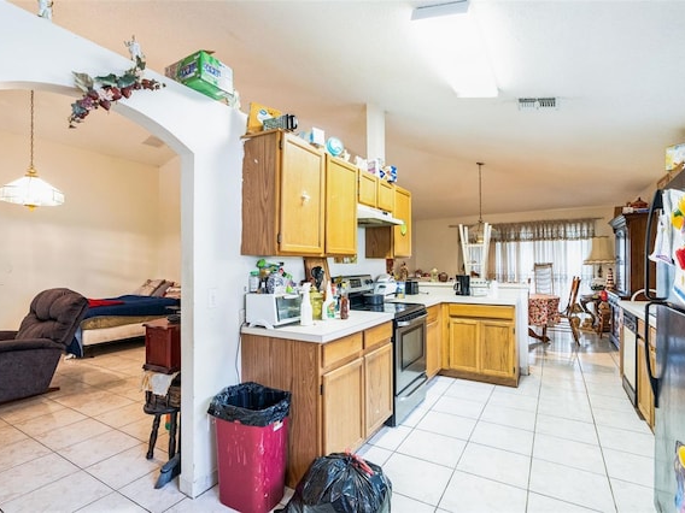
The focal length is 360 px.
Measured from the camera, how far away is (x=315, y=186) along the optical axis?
247cm

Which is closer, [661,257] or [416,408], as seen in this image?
[661,257]

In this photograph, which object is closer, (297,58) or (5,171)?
(297,58)

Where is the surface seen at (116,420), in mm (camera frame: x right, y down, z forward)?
(-1869, 1362, 2968)

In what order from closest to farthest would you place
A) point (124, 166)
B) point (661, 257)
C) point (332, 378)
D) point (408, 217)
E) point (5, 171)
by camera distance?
point (661, 257) < point (332, 378) < point (408, 217) < point (5, 171) < point (124, 166)

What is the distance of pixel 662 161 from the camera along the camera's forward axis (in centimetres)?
410

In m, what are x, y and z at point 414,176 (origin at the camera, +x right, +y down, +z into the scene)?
(1.26, -1.41, 6.33)

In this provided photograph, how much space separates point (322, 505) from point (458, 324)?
2.72m

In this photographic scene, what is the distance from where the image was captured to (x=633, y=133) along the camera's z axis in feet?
10.8

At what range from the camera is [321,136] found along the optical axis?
2.55 meters

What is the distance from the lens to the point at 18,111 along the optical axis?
15.6ft

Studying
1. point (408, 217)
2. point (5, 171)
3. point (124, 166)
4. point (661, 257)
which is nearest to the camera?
point (661, 257)

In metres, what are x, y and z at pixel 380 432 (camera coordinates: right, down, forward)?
(0.29, 1.34, 2.73)

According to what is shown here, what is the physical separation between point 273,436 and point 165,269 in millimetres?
6477

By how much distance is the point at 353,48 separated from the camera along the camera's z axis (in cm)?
248

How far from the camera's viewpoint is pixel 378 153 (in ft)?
12.3

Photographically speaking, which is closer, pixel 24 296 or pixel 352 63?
pixel 352 63

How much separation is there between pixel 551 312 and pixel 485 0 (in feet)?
15.0

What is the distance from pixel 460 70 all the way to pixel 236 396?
8.44ft

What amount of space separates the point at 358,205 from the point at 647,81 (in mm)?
2104

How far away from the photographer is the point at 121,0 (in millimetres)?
2264

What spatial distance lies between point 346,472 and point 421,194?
6.36 meters

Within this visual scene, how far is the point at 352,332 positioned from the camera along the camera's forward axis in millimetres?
2266
